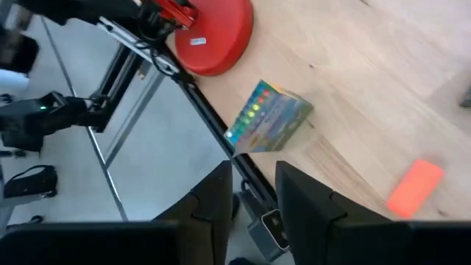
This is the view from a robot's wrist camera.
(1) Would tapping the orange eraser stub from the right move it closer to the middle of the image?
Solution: yes
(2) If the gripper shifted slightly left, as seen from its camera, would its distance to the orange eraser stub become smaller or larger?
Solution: larger
